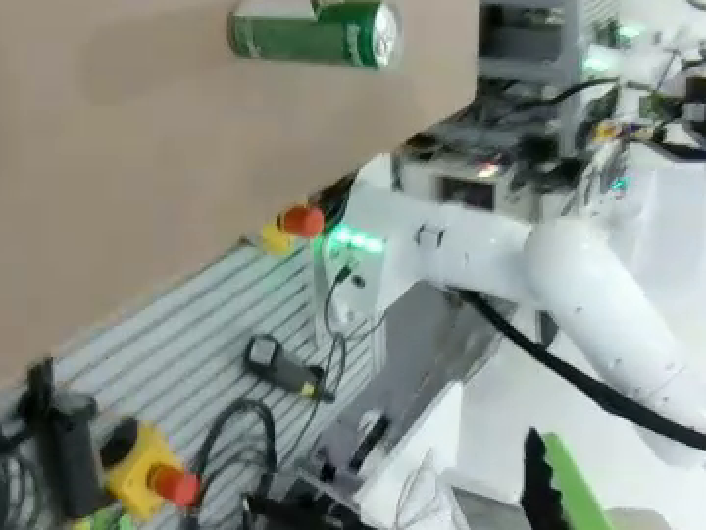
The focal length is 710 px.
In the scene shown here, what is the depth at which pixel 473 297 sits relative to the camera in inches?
38.58

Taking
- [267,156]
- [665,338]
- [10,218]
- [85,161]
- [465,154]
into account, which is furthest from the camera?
[465,154]

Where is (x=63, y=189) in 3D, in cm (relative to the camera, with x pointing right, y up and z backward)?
(-18.8, 5.0, -43.5)

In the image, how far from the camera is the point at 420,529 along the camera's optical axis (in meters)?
1.338

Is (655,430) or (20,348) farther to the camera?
(655,430)

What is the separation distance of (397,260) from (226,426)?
1.065 feet

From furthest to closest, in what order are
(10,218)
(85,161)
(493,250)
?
1. (493,250)
2. (85,161)
3. (10,218)

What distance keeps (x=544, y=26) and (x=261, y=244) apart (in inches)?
87.42

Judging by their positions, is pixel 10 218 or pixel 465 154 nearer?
pixel 10 218

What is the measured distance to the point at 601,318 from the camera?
0.799 metres

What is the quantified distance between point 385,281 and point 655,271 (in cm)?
178.7

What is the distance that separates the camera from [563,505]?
0.357ft

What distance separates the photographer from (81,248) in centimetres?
46.1

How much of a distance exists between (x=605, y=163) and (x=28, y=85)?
8.287 feet

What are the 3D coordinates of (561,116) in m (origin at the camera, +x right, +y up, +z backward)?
(0.727, 0.508, -2.357)

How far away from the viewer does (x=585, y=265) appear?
0.808 m

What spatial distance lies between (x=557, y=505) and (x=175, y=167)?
0.462m

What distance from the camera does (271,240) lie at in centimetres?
82.6

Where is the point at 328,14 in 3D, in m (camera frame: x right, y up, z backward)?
(-0.016, 0.184, -0.503)

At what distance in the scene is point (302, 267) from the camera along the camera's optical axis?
986mm

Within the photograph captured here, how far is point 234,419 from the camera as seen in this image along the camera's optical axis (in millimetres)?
925

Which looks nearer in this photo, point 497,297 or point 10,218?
point 10,218

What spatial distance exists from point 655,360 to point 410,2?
0.509 meters
